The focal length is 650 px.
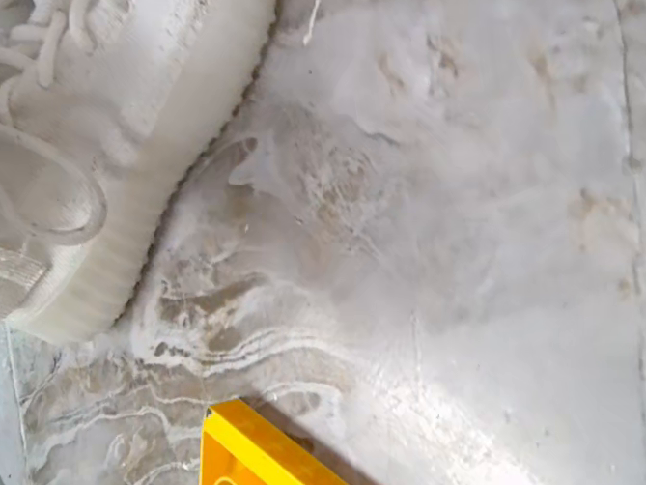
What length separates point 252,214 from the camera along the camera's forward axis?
25.7 centimetres

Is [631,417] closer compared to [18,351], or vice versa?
[631,417]

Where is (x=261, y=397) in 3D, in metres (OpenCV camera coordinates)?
(-0.022, 0.057, 0.253)

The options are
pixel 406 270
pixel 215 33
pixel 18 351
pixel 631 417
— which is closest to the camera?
pixel 631 417

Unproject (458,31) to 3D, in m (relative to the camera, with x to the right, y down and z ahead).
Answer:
(0.042, -0.059, 0.197)

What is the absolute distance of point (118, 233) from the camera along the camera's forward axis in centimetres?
26.6

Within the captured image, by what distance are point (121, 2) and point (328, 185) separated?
94mm

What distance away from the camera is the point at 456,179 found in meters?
0.20

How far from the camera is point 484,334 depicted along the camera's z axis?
0.19 metres

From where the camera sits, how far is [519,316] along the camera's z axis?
0.594 feet

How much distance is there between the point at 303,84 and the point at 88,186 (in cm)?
8.6

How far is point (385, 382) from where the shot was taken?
0.21 m

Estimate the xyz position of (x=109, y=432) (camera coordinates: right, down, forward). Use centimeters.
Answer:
(-10.0, 8.7, 32.3)

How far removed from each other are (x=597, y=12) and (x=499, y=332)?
86 millimetres

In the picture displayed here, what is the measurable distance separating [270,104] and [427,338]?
10.3 centimetres

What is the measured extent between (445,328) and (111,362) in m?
0.19

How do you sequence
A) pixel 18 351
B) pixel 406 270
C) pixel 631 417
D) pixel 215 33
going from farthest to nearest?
pixel 18 351, pixel 215 33, pixel 406 270, pixel 631 417

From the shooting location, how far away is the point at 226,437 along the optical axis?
239 millimetres

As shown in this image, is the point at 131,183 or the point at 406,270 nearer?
the point at 406,270

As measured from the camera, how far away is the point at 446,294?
0.20 metres

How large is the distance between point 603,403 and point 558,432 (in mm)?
16

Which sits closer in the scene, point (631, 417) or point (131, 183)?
point (631, 417)

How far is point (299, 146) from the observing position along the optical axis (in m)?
0.24
